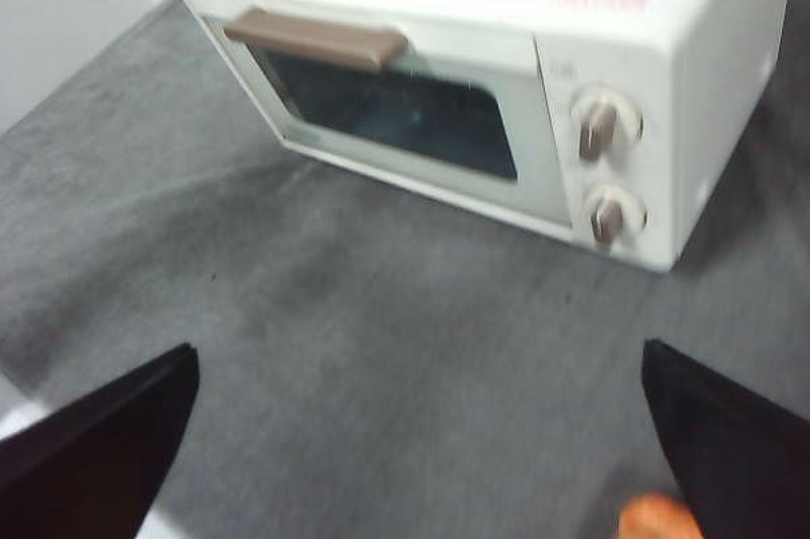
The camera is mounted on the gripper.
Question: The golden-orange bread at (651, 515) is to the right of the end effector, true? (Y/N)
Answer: Y

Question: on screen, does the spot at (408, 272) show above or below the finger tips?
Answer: Above.

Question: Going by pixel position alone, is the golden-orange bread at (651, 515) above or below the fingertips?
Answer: Below.

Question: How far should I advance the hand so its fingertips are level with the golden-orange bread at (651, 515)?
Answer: Roughly 0.121 meters.

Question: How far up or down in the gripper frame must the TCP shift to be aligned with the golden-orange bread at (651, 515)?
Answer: 0.174 meters down.

